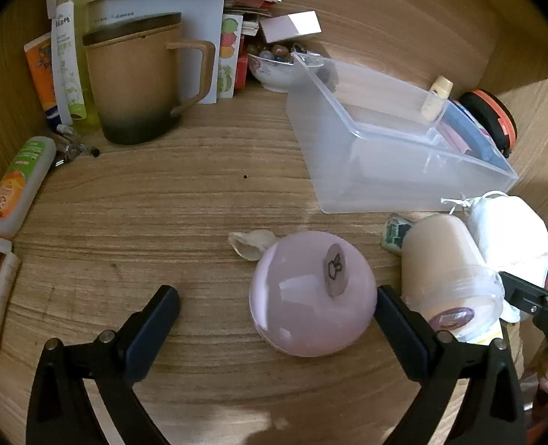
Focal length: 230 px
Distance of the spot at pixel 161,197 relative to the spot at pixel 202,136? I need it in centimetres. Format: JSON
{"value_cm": 8}
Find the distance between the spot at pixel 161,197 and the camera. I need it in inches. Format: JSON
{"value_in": 6}
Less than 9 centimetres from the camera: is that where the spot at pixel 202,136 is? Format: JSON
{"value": false}
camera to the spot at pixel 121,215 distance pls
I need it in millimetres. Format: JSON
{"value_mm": 136}
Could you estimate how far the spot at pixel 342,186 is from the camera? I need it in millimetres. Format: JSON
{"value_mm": 142}
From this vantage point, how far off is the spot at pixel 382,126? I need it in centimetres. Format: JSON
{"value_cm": 28}
